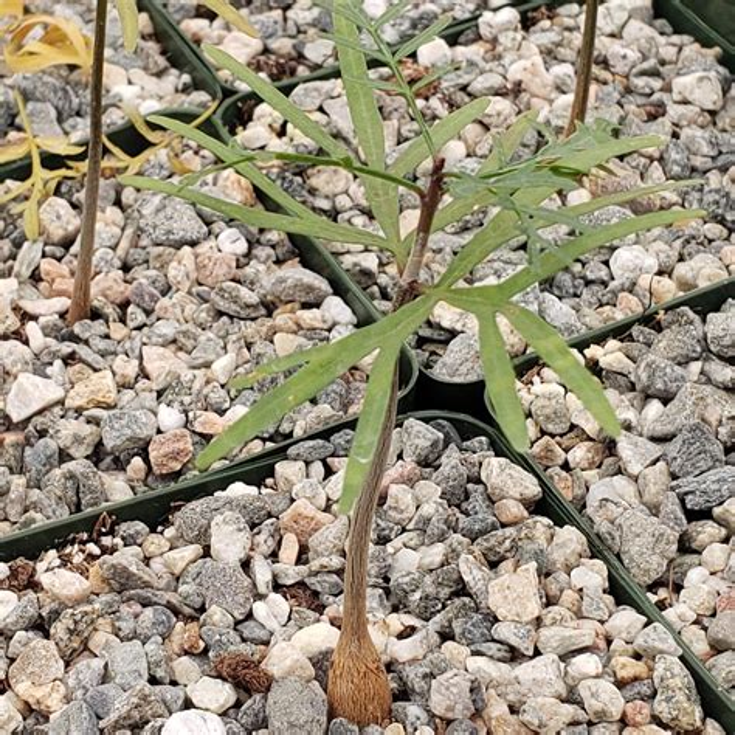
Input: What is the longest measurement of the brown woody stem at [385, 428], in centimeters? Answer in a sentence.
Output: The longest side of the brown woody stem at [385, 428] is approximately 7.9 cm.
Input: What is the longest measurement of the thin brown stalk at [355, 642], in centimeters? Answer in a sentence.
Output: The longest side of the thin brown stalk at [355, 642] is approximately 9.8 cm.
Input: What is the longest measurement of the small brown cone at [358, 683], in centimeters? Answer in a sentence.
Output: The longest side of the small brown cone at [358, 683] is approximately 1.7 cm.
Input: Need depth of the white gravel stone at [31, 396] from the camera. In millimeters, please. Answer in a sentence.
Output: The white gravel stone at [31, 396] has a depth from the camera of 481 mm.
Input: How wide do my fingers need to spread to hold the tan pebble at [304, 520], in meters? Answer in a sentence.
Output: The tan pebble at [304, 520] measures 0.008 m across.
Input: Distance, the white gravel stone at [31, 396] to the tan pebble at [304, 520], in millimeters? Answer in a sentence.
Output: As the crow flies, the white gravel stone at [31, 396] to the tan pebble at [304, 520] is 71 mm.
